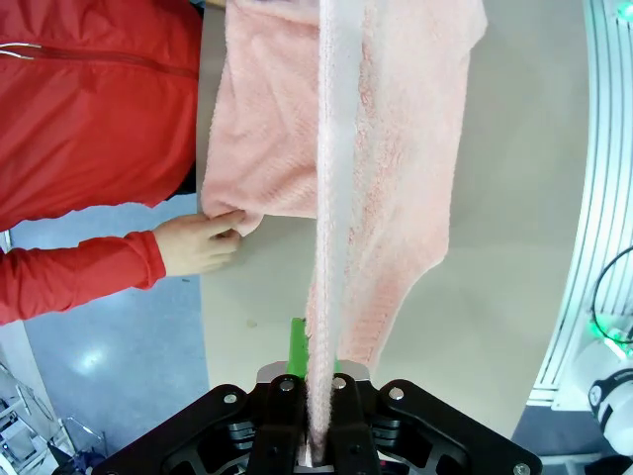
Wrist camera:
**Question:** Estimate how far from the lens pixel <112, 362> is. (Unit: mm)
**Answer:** 2158mm

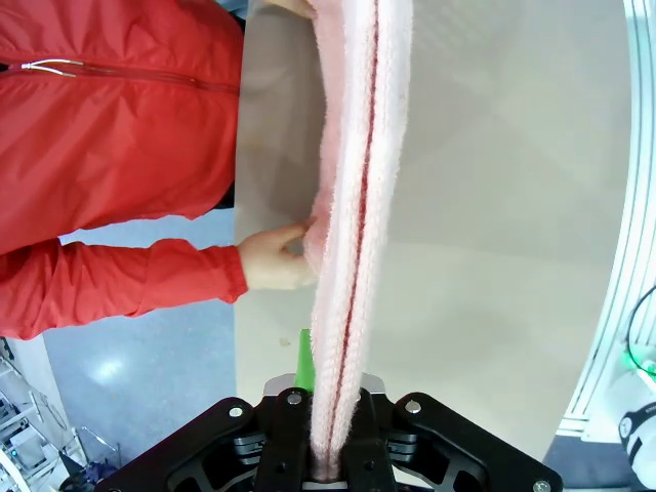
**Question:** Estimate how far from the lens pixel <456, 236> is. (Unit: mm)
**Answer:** 495mm

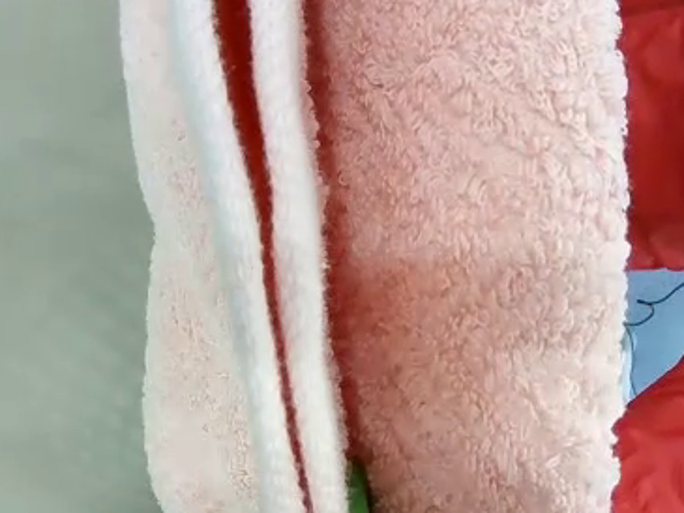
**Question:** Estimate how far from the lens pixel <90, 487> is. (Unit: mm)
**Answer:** 511mm

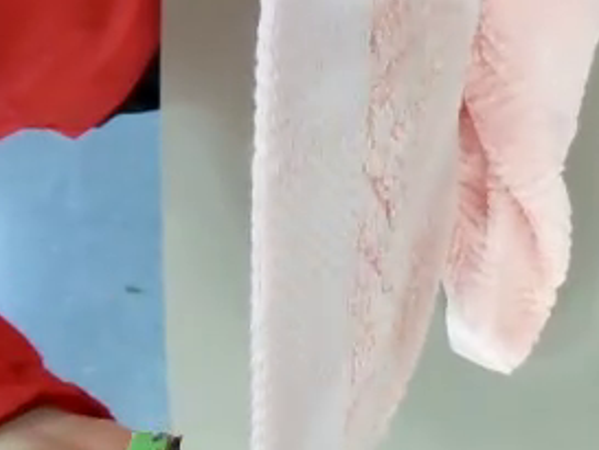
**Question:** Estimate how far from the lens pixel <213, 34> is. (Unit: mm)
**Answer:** 584mm

